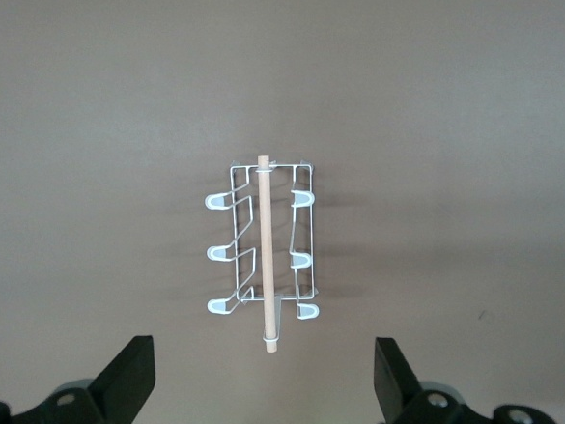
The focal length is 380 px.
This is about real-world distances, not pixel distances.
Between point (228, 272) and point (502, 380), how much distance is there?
531mm

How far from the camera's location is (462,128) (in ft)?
1.982

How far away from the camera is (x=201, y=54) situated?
0.599 metres

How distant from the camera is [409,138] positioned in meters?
0.608

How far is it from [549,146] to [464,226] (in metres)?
0.187

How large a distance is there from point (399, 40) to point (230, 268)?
1.515 feet

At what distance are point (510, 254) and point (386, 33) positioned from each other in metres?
0.422

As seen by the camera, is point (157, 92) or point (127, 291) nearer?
point (157, 92)

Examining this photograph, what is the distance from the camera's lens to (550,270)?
2.072ft

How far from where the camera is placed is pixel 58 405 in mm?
102

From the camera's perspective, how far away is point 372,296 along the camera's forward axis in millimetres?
646

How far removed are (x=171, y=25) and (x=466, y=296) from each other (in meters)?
0.664

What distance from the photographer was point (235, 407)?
0.681 meters

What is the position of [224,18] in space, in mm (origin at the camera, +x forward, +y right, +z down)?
(591, -91, -303)

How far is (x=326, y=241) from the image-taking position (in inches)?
24.99

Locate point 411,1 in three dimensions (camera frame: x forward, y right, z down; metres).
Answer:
(0.580, 0.201, -0.328)

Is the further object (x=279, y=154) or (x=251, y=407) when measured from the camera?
(x=251, y=407)

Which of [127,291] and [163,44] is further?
[127,291]

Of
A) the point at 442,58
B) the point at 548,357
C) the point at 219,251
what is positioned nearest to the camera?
the point at 219,251

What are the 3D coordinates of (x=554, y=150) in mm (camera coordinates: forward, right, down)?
(604, 447, -101)

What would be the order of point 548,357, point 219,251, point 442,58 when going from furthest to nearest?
point 548,357
point 442,58
point 219,251

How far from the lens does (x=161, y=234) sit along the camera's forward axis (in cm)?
64.0

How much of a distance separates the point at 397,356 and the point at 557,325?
693 millimetres
